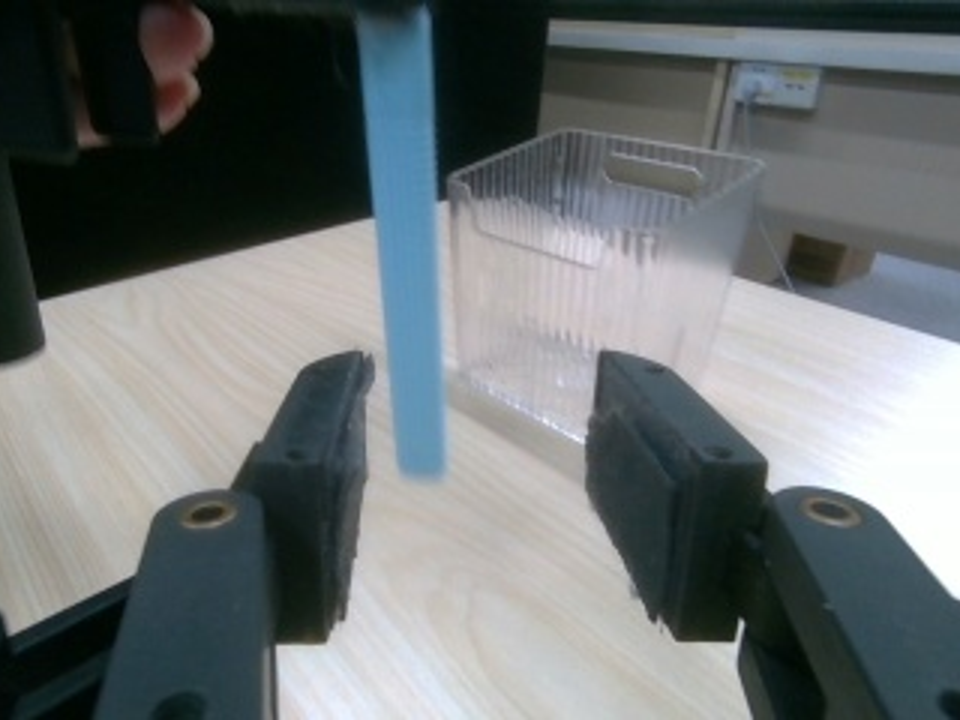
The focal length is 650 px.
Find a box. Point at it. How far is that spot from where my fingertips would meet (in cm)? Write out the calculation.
Where the fingertips would meet: pixel (473, 397), depth ≈ 11.2 cm
Box: pixel (649, 202), depth ≈ 32.6 cm
Ahead = object depth - fingertip depth = 32.6 - 11.2 = 21.4 cm
Right of the fingertips ≈ 10.5 cm
Down from the fingertips ≈ -8.5 cm
Total distance = √(ahead² + right² + down²) = √(21.4² + 10.5² + (-8.5)²) = 25.3 cm
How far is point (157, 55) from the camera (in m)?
0.139
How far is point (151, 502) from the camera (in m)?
0.272
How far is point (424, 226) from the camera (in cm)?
12.3
